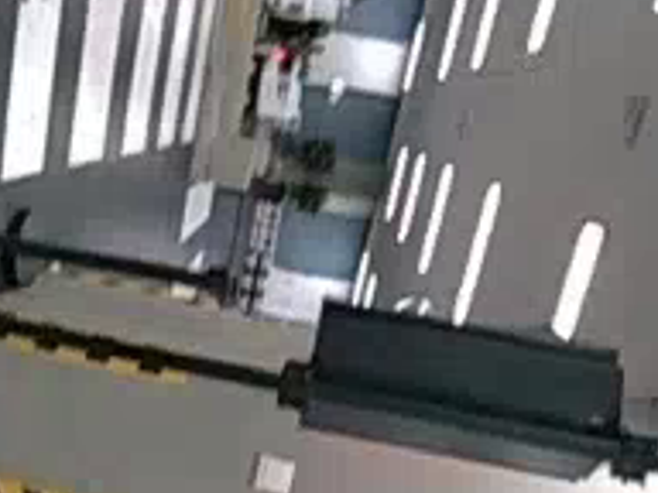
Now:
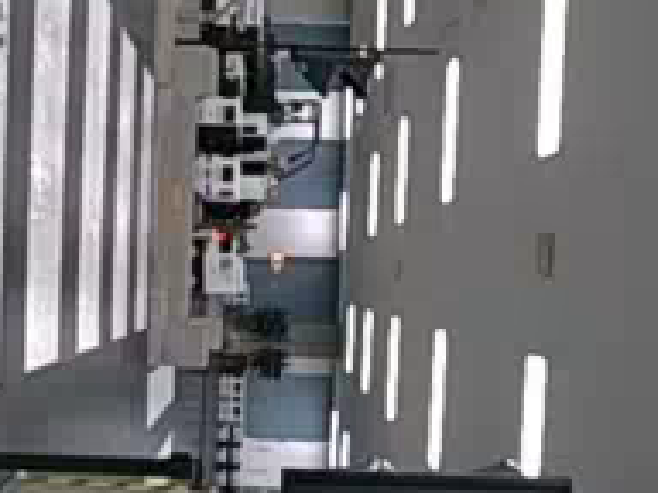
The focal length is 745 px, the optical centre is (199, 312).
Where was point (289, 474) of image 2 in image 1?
[327, 304]
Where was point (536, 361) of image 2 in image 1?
[594, 230]
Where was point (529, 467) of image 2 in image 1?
[562, 333]
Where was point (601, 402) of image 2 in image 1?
[652, 283]
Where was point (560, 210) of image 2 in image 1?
out of view
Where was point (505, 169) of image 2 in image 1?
[614, 18]
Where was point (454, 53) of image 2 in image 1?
out of view
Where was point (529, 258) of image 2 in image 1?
[613, 122]
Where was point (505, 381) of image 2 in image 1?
[553, 248]
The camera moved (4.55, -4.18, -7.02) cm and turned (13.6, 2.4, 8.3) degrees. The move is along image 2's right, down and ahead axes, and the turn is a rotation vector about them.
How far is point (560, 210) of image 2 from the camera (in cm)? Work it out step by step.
Same point in image 1: out of view, so can't triangulate
Depth: about 412.4 cm
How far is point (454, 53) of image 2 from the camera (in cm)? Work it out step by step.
Same point in image 1: out of view, so can't triangulate
Depth: about 649.2 cm
